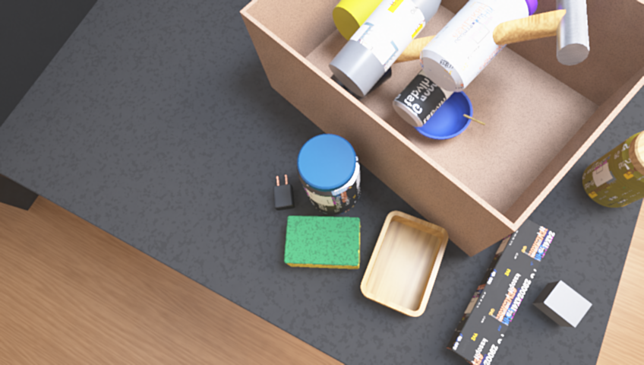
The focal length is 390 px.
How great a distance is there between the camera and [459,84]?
461 mm

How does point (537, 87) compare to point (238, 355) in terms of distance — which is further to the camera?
point (238, 355)

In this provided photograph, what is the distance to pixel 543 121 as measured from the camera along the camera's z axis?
1.885 ft

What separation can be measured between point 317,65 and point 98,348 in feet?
4.325

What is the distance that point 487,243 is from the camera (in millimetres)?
444

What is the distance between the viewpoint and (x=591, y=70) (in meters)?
0.538

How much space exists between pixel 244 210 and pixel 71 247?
1.277 metres

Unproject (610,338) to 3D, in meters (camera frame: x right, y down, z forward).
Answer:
(0.890, 0.481, 1.216)

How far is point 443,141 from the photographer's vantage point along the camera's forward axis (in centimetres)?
58.2

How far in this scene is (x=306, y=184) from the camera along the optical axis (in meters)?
0.479

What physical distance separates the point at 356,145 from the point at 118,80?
0.446 metres

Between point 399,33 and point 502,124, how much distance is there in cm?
22.3

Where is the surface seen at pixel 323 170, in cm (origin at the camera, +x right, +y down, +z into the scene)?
(0.2, -1.4, 46.3)

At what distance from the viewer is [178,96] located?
2.179 ft

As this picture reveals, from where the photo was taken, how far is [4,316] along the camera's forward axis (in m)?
1.458

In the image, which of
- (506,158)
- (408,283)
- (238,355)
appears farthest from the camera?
(238,355)

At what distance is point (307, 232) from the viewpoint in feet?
1.719

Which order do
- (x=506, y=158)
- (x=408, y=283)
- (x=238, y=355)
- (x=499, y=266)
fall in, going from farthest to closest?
(x=238, y=355) → (x=506, y=158) → (x=408, y=283) → (x=499, y=266)

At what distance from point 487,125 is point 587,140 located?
199 millimetres

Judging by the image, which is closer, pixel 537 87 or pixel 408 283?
pixel 408 283

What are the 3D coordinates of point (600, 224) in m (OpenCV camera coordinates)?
(0.369, 0.056, 0.523)

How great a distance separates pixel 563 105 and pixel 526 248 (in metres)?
0.236

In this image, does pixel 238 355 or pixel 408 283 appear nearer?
pixel 408 283
